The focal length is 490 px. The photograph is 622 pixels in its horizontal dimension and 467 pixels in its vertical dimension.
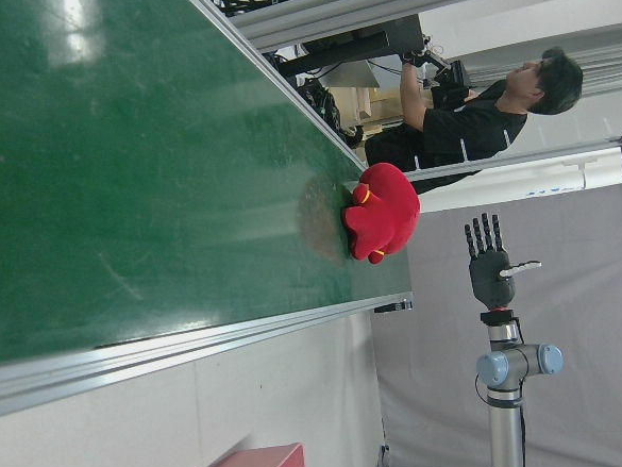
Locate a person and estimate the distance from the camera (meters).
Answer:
(471, 117), 1.871 meters

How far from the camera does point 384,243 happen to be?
851 mm

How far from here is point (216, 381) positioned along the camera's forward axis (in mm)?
744

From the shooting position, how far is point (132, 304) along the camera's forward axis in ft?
0.885

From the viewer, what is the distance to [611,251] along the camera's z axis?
1559 mm

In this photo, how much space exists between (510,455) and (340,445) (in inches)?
16.56

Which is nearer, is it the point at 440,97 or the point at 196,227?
the point at 196,227

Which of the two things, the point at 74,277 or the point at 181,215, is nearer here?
the point at 74,277

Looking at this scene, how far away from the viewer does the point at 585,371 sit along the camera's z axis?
1561 mm

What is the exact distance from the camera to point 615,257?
5.100 ft

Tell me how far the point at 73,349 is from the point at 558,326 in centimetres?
167.1

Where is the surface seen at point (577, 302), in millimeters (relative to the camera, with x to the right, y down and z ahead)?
(874, 227, 1582)

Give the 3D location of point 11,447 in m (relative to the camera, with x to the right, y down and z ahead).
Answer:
(-0.253, 0.180, 0.417)

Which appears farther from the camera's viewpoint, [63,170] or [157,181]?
[157,181]

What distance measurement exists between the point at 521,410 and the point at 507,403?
0.152 feet

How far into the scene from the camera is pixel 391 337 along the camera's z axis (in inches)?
70.84

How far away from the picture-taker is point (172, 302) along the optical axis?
0.305m

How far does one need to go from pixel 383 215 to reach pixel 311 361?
1.510ft
